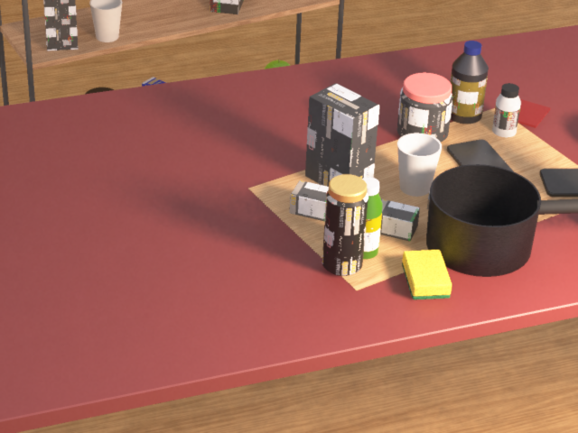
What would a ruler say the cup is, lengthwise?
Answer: It's 0.10 m long.
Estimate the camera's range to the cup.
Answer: The depth is 2.32 m.
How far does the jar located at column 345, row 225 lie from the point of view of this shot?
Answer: 2.12 m from the camera.
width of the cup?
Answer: Just about 0.06 m.
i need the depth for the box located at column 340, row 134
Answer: Its depth is about 2.30 m.
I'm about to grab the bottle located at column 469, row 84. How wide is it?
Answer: Somewhere near 0.06 m.
